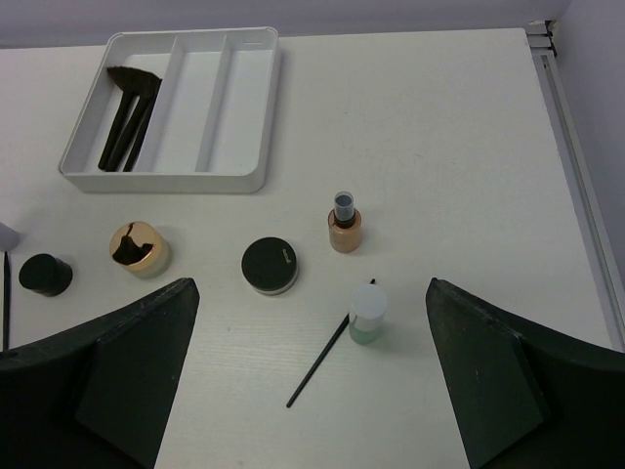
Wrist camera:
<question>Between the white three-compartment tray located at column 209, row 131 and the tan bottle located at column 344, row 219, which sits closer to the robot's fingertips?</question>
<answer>tan bottle</answer>
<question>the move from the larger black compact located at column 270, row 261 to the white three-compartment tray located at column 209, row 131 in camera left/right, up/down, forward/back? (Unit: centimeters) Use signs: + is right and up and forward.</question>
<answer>(-9.5, 17.3, 10.3)</answer>
